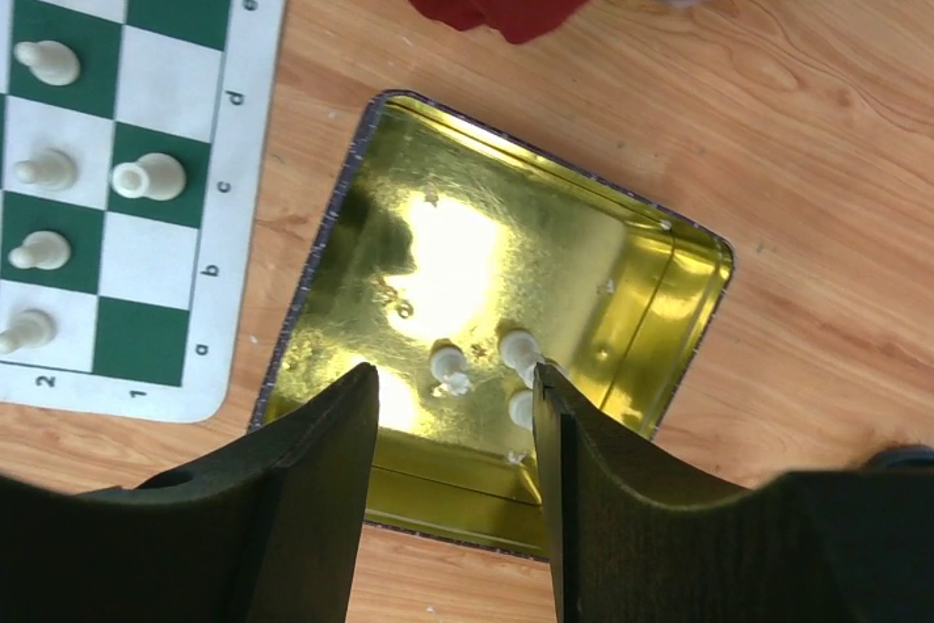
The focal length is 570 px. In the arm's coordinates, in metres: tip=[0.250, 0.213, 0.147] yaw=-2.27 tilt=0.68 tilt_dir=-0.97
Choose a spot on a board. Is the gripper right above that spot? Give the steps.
Board: pixel (168, 95)
Where the gripper would land: (409, 289)
Error right in the picture ≈ -0.097 m
Error up in the picture ≈ 0.084 m
Picture right, in the arm's axes = (cos(yaw), sin(yaw)) = (cos(-2.27), sin(-2.27)) = (-0.644, -0.765)
Picture up, in the arm's axes = (-sin(yaw), cos(yaw)) = (0.765, -0.644)
Move = error right * picture right + error up * picture up = -0.097 * (-0.644, -0.765) + 0.084 * (0.765, -0.644) = (0.127, 0.020) m
New position = tip + move = (0.250, 0.213) + (0.127, 0.020) = (0.377, 0.233) m
Length of the move = sqrt(0.127^2 + 0.020^2) = 0.129 m
Lined up (within 0.02 m)? 0.129 >= 0.02, so no
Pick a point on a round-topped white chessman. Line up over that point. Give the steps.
Round-topped white chessman: pixel (51, 62)
Where the gripper would land: (409, 289)
Error right in the picture ≈ -0.134 m
Error up in the picture ≈ 0.094 m
Picture right, in the arm's axes = (cos(yaw), sin(yaw)) = (cos(-2.27), sin(-2.27)) = (-0.644, -0.765)
Picture up, in the arm's axes = (-sin(yaw), cos(yaw)) = (0.765, -0.644)
Move = error right * picture right + error up * picture up = -0.134 * (-0.644, -0.765) + 0.094 * (0.765, -0.644) = (0.158, 0.042) m
New position = tip + move = (0.250, 0.213) + (0.158, 0.042) = (0.408, 0.255) m
Length of the move = sqrt(0.158^2 + 0.042^2) = 0.163 m
Lined up before moving (within 0.02 m)? 0.163 >= 0.02, so no
